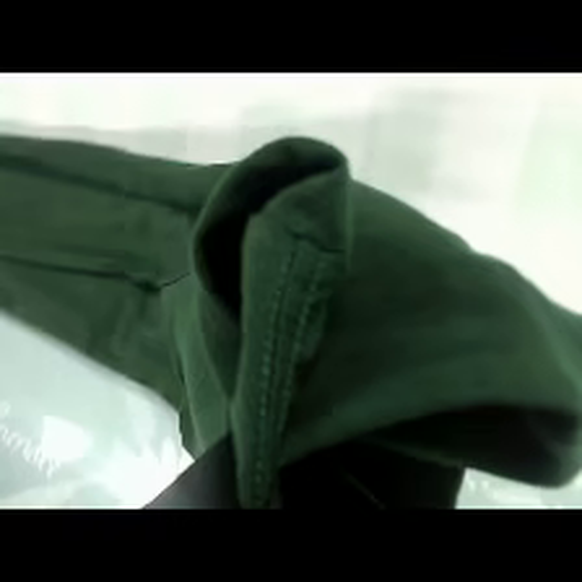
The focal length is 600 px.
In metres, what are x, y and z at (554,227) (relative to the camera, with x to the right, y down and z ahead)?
(0.135, -0.043, 0.266)

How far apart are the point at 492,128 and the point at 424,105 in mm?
34

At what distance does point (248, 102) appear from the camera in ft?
1.116

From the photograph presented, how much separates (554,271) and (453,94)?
95 mm

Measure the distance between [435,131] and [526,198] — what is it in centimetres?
5.4

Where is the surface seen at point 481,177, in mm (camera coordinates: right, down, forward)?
(108, -68, 280)

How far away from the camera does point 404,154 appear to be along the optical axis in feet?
0.980

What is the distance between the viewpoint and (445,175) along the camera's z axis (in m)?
0.289

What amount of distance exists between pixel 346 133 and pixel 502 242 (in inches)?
3.85

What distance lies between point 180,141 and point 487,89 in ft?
0.598

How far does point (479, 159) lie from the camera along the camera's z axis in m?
0.280

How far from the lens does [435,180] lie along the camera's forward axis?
0.292 metres

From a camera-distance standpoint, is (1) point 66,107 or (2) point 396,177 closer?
(2) point 396,177

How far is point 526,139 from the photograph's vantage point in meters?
0.267

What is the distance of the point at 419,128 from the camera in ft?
0.959

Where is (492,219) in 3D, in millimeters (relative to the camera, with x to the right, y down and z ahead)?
(113, -49, 280)

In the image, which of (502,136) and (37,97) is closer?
(502,136)

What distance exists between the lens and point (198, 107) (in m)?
0.360

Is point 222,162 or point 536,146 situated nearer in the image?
point 536,146

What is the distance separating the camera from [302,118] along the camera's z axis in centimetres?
32.5
